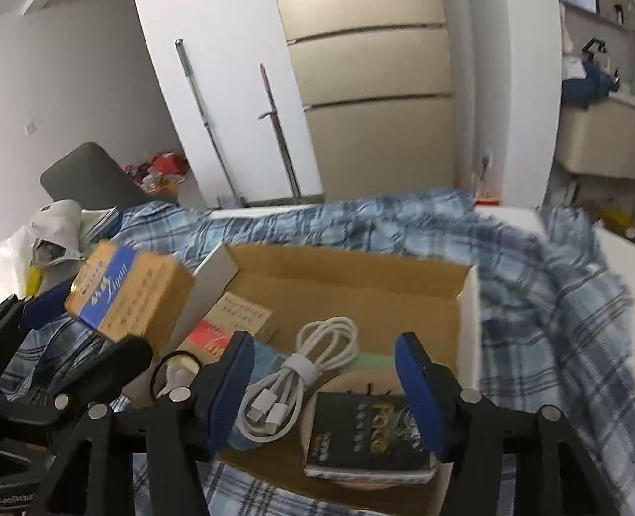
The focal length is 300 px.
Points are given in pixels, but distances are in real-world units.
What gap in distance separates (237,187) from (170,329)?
1.774m

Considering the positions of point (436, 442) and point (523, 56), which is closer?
point (436, 442)

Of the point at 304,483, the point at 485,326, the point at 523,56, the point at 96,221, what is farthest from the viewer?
the point at 523,56

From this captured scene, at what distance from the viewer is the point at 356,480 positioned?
11.6cm

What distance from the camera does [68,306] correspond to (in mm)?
135

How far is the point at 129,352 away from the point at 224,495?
0.132m

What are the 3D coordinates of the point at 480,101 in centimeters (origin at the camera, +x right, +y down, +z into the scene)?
(77.3, -74.7, 111.1)

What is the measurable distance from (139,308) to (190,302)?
136mm

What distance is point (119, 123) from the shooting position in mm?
2283

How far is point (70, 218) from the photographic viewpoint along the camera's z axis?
39.2cm

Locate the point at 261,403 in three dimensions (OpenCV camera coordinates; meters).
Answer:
(-0.035, 0.090, 0.166)

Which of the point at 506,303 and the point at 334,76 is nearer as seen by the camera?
the point at 506,303

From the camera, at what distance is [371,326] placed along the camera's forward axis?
0.231m

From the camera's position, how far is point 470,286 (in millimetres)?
199

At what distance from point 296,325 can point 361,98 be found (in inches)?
34.35

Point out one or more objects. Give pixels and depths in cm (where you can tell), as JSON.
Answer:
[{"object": "white plastic bag", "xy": [44, 238]}, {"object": "coiled white cable", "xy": [299, 373]}, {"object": "black pack", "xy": [366, 445], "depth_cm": 12.1}, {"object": "box", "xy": [347, 277], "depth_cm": 26.0}]

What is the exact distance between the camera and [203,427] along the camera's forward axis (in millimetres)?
66

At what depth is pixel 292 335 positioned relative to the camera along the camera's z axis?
0.240 meters
